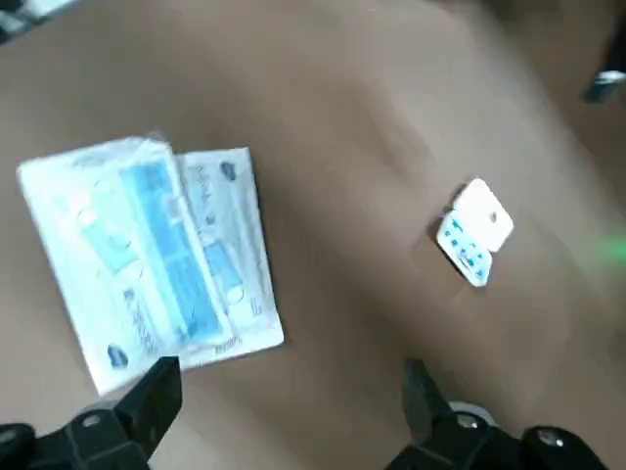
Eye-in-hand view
(1) How far would I have to move to get from the spot at pixel (606, 433) to the spot at pixel (213, 142) in a straight line in inches? A rough figure will do.
Solution: The real-world distance between the spot at pixel (606, 433) and the spot at pixel (213, 142) is approximately 34 inches.
(2) Estimate the camera's range to the spot at pixel (603, 373). Use inches. A rough figure will do.
Solution: The spot at pixel (603, 373) lies at roughly 28 inches from the camera.
(3) How far is the spot at pixel (354, 81) located from the spot at pixel (142, 184) in inches? A rough figure will do.
Solution: Between the spot at pixel (354, 81) and the spot at pixel (142, 184), the distance is 13 inches.
(4) what depth is the spot at pixel (102, 125) at
Use inches. A rough figure will do.
Solution: In camera coordinates, the spot at pixel (102, 125) has a depth of 17 inches.
